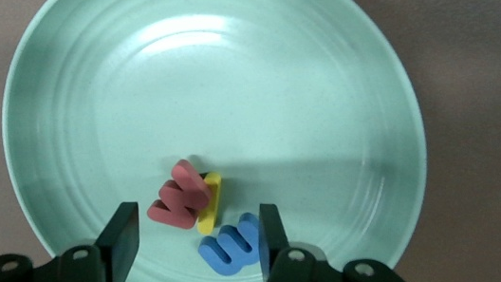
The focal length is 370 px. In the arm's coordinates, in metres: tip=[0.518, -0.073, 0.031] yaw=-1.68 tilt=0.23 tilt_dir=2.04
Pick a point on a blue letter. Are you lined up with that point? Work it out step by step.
Blue letter: at (231, 245)
Going straight down, the gripper lands at: (208, 209)
Offset right in the image ≈ 0.010 m
Offset up in the image ≈ -0.025 m
Image right, in the arm's axes = (cos(yaw), sin(yaw)) = (cos(-1.68), sin(-1.68)) = (-0.109, -0.994)
Image up, in the arm's axes = (-sin(yaw), cos(yaw)) = (0.994, -0.109)
Move = offset right · image right + offset up · image up = 0.010 · (-0.109, -0.994) + (-0.025) · (0.994, -0.109) = (-0.026, -0.007) m
Goal = tip + move = (0.518, -0.073) + (-0.026, -0.007) = (0.492, -0.080) m
Length of the move = √((-0.026)² + (-0.007)²) = 0.027 m
Lined up (within 0.02 m)? 0.027 ≥ 0.02, so no
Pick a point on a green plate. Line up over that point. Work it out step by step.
Green plate: at (199, 70)
Going straight down, the gripper lands at: (208, 209)
Offset right in the image ≈ -0.005 m
Offset up in the image ≈ 0.068 m
Image right, in the arm's axes = (cos(yaw), sin(yaw)) = (cos(-1.68), sin(-1.68)) = (-0.109, -0.994)
Image up, in the arm's axes = (-sin(yaw), cos(yaw)) = (0.994, -0.109)
Move = offset right · image right + offset up · image up = -0.005 · (-0.109, -0.994) + 0.068 · (0.994, -0.109) = (0.068, -0.002) m
Goal = tip + move = (0.518, -0.073) + (0.068, -0.002) = (0.586, -0.075) m
Length of the move = √(0.068² + (-0.002)²) = 0.068 m
Lined up before moving (within 0.02 m)? 0.068 ≥ 0.02, so no
